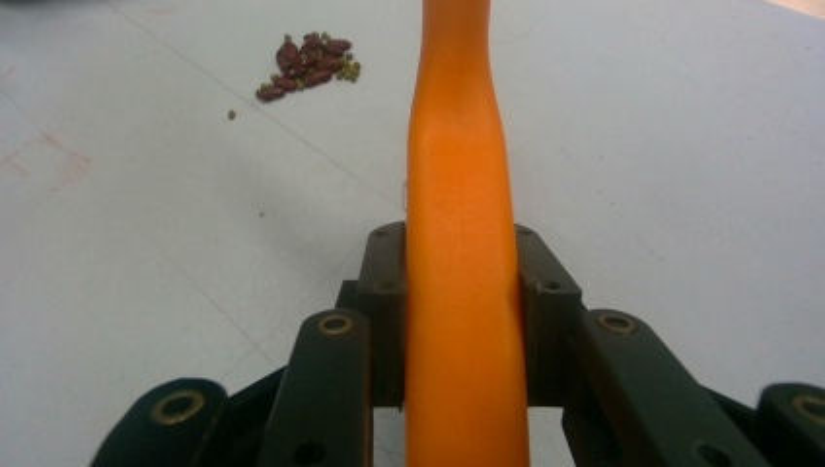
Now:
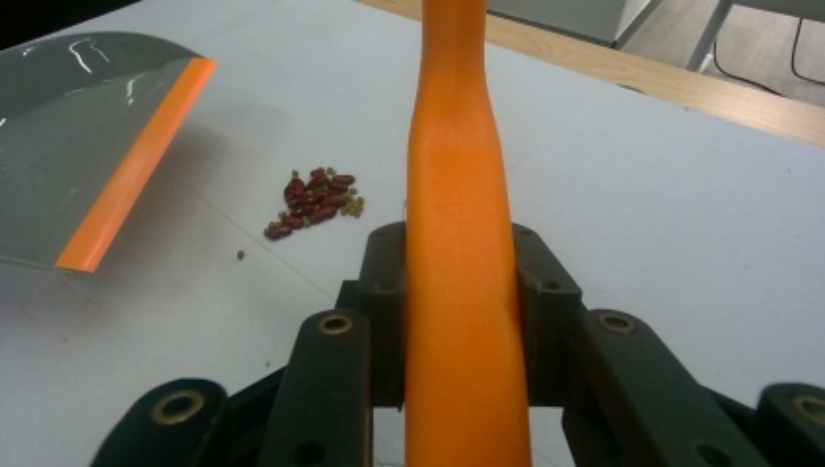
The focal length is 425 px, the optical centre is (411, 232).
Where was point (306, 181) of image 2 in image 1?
[299, 45]
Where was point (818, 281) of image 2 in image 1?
[817, 155]
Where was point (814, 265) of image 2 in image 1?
[816, 141]
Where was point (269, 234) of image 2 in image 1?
[261, 95]
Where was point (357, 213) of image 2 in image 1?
[353, 77]
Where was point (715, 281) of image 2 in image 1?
[715, 153]
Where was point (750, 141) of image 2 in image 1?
[772, 19]
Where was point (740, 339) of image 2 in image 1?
[732, 206]
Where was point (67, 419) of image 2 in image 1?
[65, 259]
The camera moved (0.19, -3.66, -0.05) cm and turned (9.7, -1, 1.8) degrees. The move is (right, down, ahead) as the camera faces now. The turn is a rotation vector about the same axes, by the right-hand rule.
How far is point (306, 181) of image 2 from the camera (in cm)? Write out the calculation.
Same point in image 1: (299, 45)
Lens distortion: small
Without the rotation = (299, 45) rotated by (-9.7, 1, -1.8) degrees = (309, 129)
Parallax in y = 129 − 181 = -52 px
Pixels from centre = 129 − 232 = -103 px
Depth = (focal length × move down − pixels from centre × move ahead) / parallax = (425 × (-3.66) − (-103) × (-0.05)) / (-52) = (-1555.5 − 5.15) / (-52) = -1560.65 / (-52) = 30.0 cm
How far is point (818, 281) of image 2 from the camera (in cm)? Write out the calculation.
Same point in image 1: (817, 155)
Lens distortion: small
Without the rotation = (817, 155) rotated by (-9.7, 1, -1.8) degrees = (822, 214)
Parallax in y = 214 − 281 = -67 px
Pixels from centre = 214 − 232 = -18 px
Depth = (focal length × move down − pixels from centre × move ahead) / parallax = (425 × (-3.66) − (-18) × (-0.05)) / (-67) = (-1555.5 − 0.9) / (-67) = -1556.4 / (-67) = 23.2 cm
